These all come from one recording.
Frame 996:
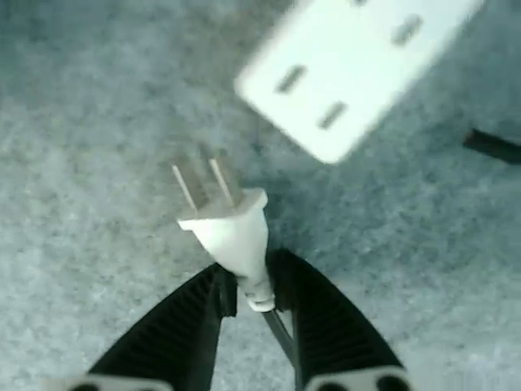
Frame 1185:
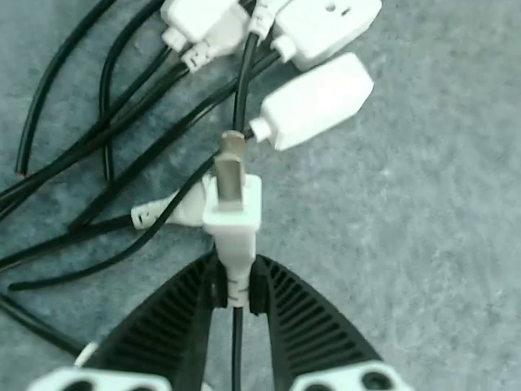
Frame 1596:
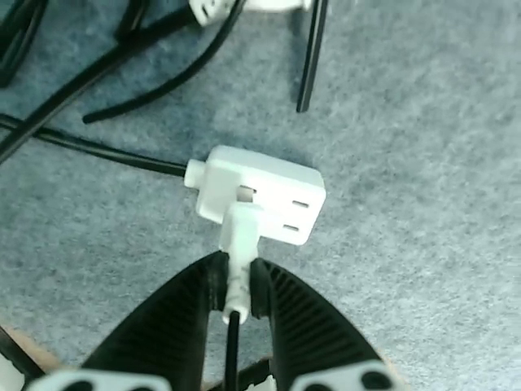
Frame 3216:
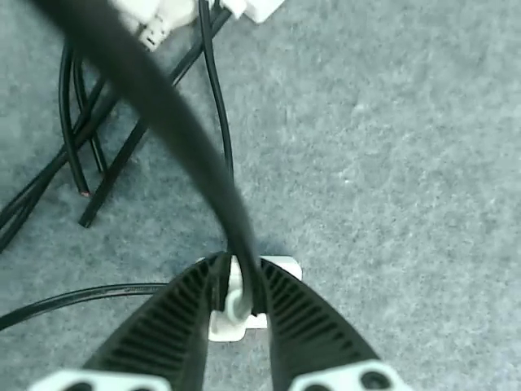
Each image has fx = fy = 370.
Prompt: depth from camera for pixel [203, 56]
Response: 18.7 centimeters

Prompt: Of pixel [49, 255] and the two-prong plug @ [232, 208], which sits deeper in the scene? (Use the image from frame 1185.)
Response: Pixel [49, 255]

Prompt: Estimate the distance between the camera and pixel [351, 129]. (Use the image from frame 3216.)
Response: 18.5 centimeters

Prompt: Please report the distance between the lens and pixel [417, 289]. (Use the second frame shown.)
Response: 17.7 centimeters

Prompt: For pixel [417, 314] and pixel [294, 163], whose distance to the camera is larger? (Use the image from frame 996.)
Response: Pixel [417, 314]

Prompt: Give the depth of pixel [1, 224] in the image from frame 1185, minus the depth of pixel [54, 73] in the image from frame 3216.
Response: -2.5 centimeters

